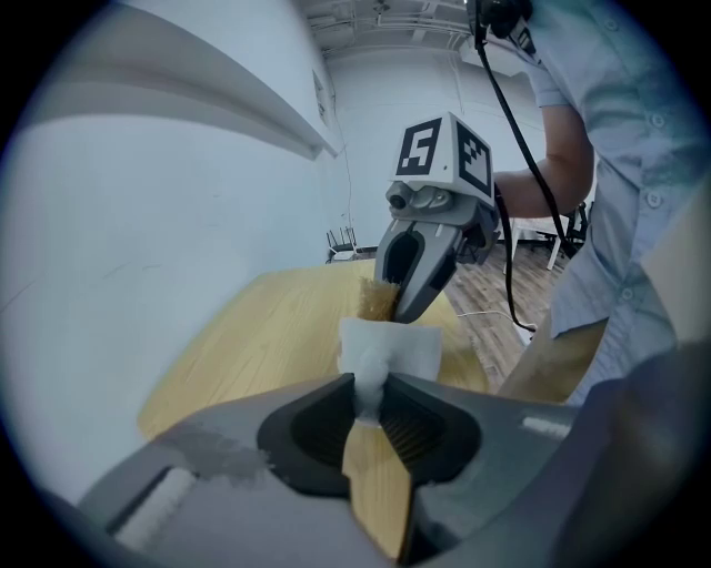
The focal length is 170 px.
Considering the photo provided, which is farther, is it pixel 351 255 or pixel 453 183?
pixel 351 255

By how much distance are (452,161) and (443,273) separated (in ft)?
0.302

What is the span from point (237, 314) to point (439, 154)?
1.692 feet

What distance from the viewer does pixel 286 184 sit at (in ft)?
2.906

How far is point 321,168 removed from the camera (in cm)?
156.9

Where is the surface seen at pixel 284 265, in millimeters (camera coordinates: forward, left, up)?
(864, 395, 114)

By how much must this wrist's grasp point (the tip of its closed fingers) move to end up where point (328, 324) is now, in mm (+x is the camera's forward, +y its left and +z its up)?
(206, 65, -20)

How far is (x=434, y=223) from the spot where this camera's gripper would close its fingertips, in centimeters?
13.0

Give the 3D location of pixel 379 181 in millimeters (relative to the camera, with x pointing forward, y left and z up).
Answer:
(1964, -279, 1372)

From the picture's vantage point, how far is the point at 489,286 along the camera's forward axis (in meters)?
1.458

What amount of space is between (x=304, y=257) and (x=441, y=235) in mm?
1116

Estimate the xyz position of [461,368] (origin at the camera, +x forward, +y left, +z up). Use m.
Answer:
(0.192, -0.139, -0.111)

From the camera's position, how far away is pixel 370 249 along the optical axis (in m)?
2.404

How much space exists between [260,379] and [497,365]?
3.905 feet

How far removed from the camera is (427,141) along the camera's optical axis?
0.113m

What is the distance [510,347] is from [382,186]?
2.178 metres

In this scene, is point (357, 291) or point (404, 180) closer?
point (404, 180)

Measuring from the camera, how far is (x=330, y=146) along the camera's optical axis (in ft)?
4.673

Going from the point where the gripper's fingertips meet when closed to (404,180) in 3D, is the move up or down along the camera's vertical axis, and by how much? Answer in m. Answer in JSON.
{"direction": "up", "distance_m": 0.155}

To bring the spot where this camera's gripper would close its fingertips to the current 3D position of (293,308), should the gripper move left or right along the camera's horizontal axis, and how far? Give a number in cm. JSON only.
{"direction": "left", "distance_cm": 15.8}

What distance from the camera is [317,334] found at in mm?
297

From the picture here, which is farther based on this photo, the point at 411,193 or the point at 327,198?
the point at 327,198

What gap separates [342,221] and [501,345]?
6.992 ft

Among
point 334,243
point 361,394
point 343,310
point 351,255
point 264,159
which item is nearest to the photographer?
point 361,394

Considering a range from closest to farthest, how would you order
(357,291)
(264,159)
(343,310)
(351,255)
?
(343,310) < (357,291) < (264,159) < (351,255)

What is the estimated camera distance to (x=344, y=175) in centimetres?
194.2

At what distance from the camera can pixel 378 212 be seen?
217.0cm
